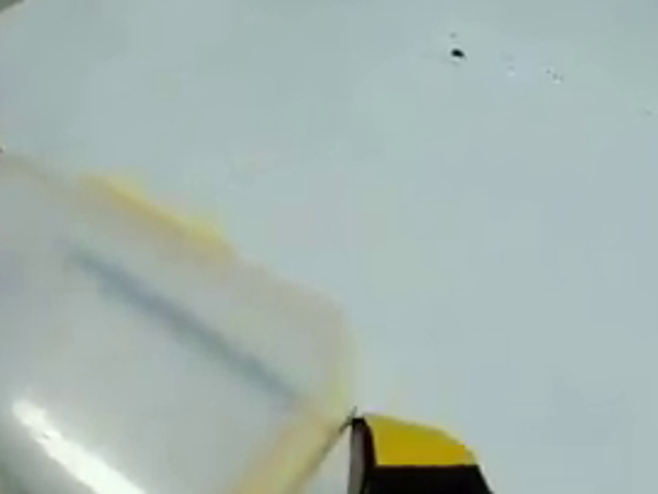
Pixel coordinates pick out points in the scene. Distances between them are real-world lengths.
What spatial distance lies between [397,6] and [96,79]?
0.961 ft

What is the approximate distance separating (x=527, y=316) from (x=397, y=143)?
0.446ft

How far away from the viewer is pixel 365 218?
0.271 meters

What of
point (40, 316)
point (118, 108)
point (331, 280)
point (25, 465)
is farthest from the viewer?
point (118, 108)

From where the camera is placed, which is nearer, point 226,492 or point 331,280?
point 226,492

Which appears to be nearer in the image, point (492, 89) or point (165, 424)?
point (165, 424)

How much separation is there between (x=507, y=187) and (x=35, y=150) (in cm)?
30.2

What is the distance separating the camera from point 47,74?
36.6 cm

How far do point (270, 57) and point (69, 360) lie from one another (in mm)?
281

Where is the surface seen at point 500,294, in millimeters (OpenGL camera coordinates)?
(85, -25, -243)

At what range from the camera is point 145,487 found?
171 mm

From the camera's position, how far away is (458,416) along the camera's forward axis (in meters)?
0.202

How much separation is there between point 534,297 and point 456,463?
171 millimetres

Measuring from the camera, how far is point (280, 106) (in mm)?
337

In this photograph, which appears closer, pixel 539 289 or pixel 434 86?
pixel 539 289

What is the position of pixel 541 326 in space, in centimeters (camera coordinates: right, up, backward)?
(10.4, -3.9, -23.1)

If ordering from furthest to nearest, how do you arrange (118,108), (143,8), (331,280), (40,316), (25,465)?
(143,8) > (118,108) > (331,280) > (40,316) > (25,465)

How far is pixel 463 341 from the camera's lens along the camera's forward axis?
225 mm

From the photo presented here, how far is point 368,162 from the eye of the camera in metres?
0.301

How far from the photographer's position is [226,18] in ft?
1.425

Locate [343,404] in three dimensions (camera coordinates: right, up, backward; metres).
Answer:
(0.009, -0.063, -0.202)

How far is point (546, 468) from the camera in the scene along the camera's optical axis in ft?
0.612
